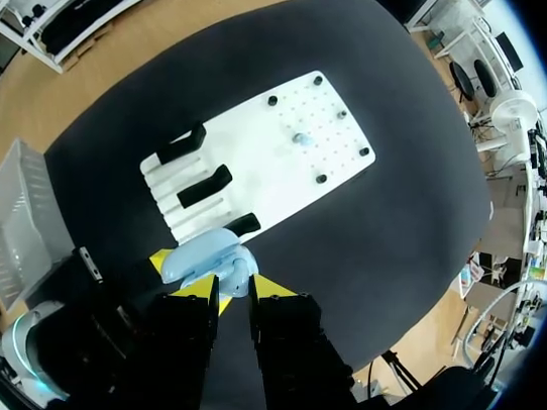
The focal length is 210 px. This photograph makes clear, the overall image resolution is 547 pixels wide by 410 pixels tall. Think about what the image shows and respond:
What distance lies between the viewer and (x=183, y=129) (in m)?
0.255

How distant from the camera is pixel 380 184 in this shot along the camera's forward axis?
0.957ft

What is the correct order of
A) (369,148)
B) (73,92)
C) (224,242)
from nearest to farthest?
(224,242)
(369,148)
(73,92)

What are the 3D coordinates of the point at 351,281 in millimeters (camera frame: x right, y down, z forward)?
(118, 111, 286)

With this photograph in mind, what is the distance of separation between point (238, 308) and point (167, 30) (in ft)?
5.179

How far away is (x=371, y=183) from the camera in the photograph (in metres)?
0.289

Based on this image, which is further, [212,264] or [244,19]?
[244,19]

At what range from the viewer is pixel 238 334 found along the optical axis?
10.41 inches

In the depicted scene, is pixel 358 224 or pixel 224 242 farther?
pixel 358 224

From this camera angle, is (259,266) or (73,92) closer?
(259,266)

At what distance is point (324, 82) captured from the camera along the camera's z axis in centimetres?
27.7

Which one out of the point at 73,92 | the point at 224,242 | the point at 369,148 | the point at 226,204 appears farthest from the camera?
the point at 73,92

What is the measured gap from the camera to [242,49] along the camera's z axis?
26.5 cm

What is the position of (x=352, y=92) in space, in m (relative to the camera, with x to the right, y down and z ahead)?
(0.131, -0.173, 0.287)

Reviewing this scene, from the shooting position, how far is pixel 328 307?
0.282 m

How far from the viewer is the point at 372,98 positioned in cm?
29.2

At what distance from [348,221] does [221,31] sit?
360mm

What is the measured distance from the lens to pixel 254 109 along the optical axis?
0.861ft

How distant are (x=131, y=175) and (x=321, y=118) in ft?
0.900

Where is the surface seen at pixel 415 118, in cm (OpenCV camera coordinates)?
(26.6, -15.2, 30.5)

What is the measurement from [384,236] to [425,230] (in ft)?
0.337

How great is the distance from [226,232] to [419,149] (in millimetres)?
363

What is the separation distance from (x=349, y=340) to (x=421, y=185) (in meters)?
0.284
